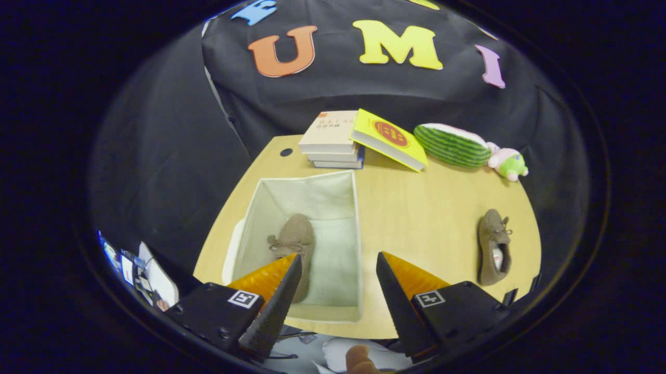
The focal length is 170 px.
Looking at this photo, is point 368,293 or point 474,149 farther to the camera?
point 474,149

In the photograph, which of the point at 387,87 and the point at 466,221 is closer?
the point at 466,221

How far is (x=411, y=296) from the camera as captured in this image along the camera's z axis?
0.075 metres

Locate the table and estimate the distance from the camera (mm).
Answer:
(430, 222), 390 mm

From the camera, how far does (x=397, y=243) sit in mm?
366

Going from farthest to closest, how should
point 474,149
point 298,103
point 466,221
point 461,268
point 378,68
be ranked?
1. point 298,103
2. point 378,68
3. point 474,149
4. point 466,221
5. point 461,268

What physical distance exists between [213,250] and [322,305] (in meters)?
0.381

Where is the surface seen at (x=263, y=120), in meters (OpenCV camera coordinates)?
(-0.398, -0.446, 0.759)

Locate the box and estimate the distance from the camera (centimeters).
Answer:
[334,256], 36.4 centimeters

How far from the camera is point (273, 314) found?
0.066 meters

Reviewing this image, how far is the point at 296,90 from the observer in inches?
24.28

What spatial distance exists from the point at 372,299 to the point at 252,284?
297mm

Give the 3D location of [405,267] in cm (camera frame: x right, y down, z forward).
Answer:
(5.2, 6.6, 11.4)

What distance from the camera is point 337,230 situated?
0.410 metres

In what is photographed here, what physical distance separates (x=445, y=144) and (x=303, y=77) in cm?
65.1

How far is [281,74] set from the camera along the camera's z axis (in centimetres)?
55.1

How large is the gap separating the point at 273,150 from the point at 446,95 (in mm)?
854

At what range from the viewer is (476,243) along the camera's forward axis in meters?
0.317

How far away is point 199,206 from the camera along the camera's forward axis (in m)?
0.666
